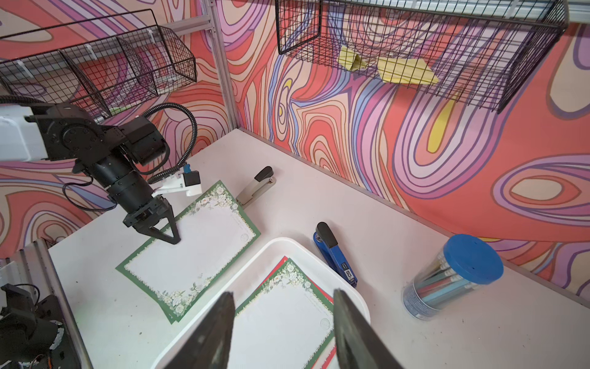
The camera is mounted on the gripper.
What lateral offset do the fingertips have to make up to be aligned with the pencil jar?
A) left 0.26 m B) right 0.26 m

B

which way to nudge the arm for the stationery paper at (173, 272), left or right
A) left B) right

A

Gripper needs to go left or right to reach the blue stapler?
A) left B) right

B

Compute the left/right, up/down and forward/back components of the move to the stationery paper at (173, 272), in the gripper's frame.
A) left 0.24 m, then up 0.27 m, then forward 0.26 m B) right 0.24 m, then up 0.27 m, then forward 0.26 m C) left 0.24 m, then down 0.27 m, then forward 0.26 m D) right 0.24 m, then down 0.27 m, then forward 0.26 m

C

